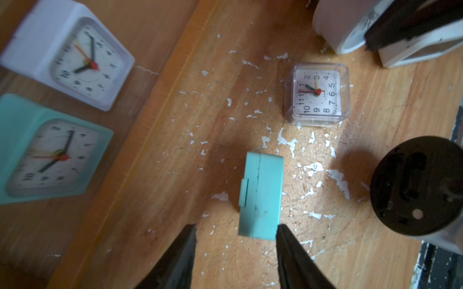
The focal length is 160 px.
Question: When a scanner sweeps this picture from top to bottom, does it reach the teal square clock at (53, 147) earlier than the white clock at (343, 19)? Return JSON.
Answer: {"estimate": "no"}

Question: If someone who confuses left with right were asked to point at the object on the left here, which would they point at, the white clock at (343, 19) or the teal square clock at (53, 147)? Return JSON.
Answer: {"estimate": "the white clock"}

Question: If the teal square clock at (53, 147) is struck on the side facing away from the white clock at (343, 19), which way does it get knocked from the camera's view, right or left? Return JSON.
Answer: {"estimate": "right"}

